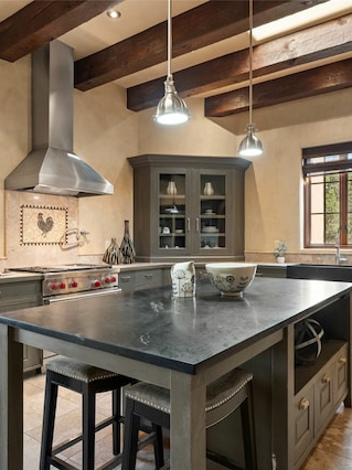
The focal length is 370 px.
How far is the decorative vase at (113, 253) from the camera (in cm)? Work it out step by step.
Edge pixels: (112, 237), (112, 265)
True size: about 33.6 cm
Size in the image = 265 - 237 = 28 px
Distance = focal length * true size / size in the image = 370 * 33.6 / 28 = 444.0 cm
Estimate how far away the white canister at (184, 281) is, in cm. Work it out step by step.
Edge pixels: (183, 262), (183, 297)
True size: about 19.2 cm
Size in the image = 297 - 262 = 35 px
Distance = focal length * true size / size in the image = 370 * 19.2 / 35 = 203.0 cm
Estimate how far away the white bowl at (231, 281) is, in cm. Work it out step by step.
Edge pixels: (205, 267), (257, 267)
True size: about 28.1 cm
Size in the image = 257 - 205 = 52 px
Distance = focal length * true size / size in the image = 370 * 28.1 / 52 = 199.9 cm
